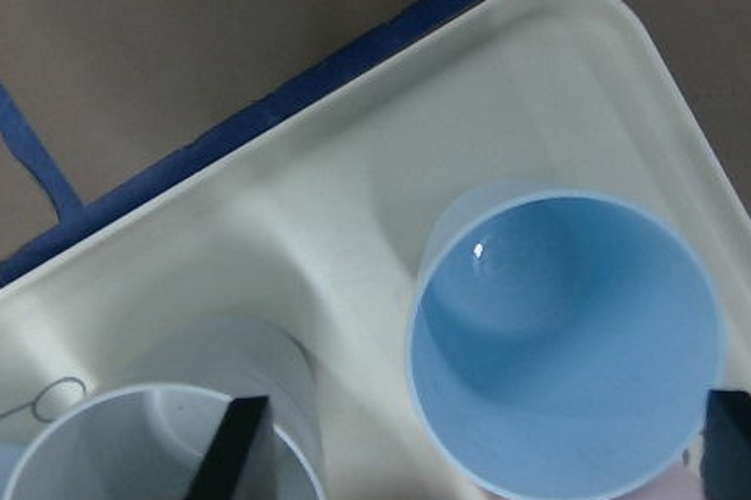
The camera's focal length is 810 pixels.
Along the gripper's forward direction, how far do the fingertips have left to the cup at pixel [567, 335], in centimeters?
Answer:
Approximately 9.9 centimeters.
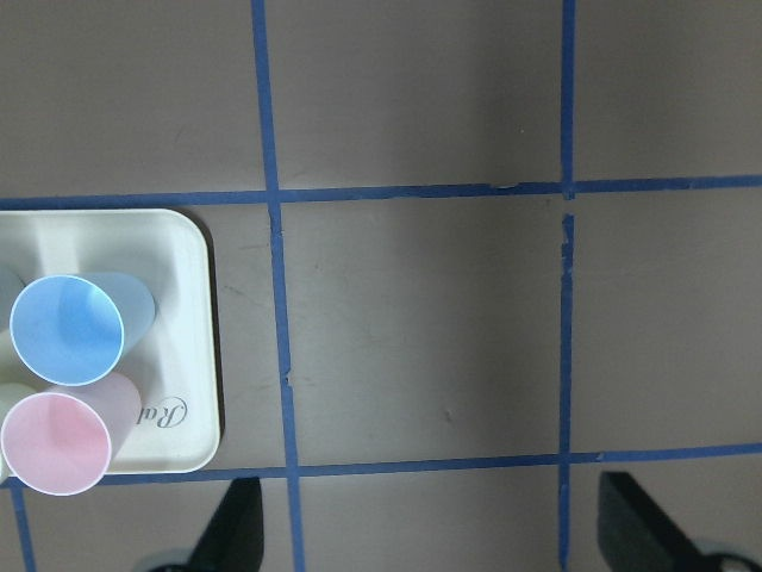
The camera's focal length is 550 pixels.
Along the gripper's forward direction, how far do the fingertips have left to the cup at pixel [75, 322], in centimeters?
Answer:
Approximately 27.4 centimeters.
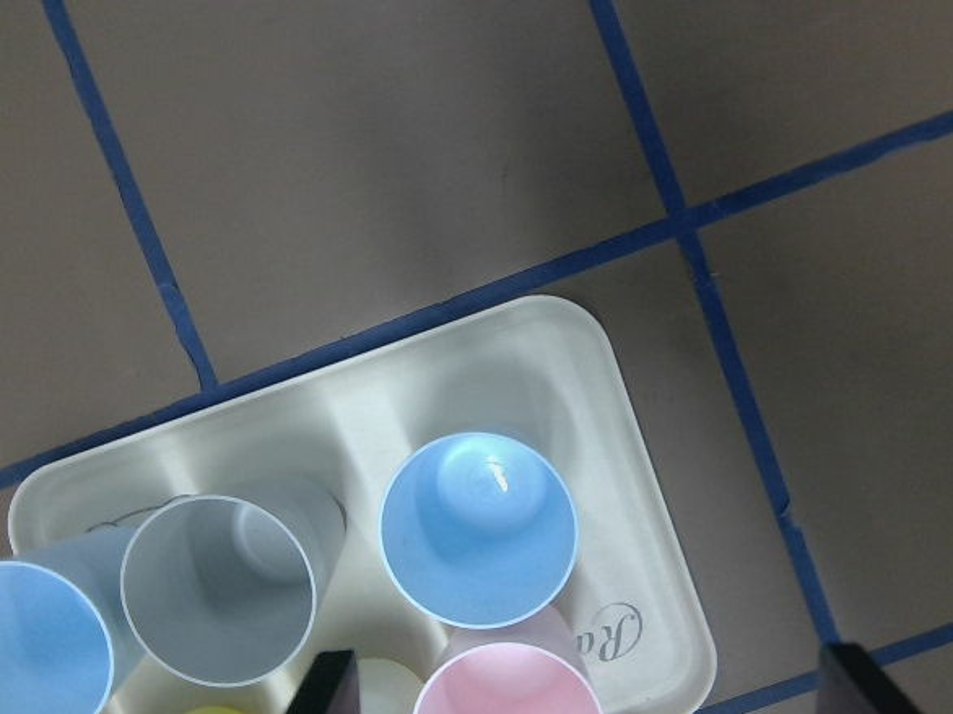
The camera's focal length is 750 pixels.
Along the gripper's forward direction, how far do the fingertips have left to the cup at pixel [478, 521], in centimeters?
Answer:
Approximately 20.2 centimeters.
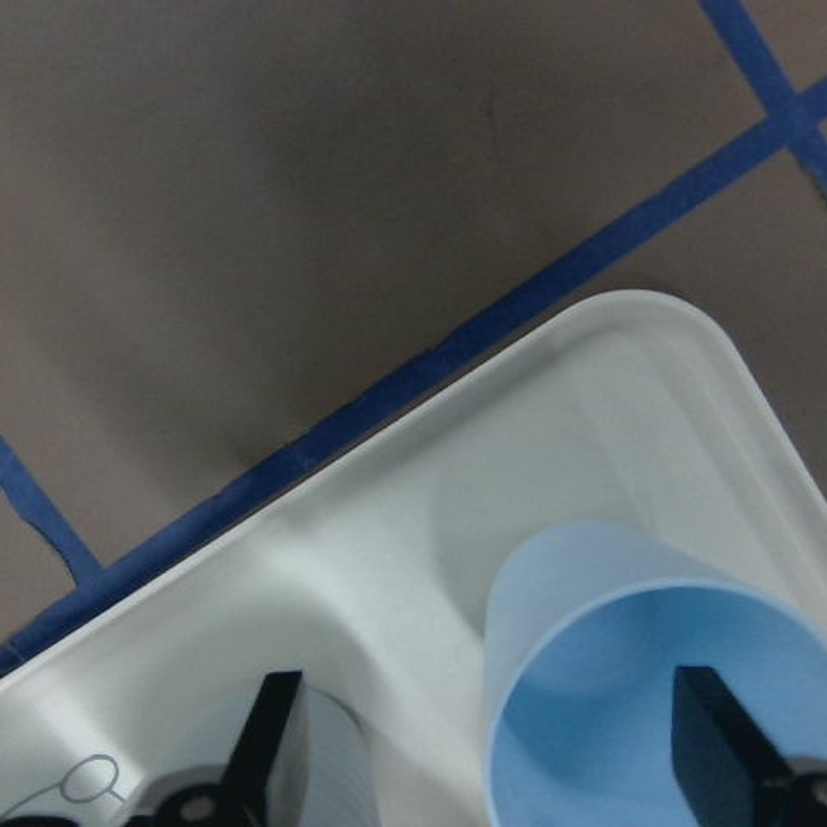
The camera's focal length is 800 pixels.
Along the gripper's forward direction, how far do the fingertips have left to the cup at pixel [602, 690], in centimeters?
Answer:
Approximately 7.1 centimeters.
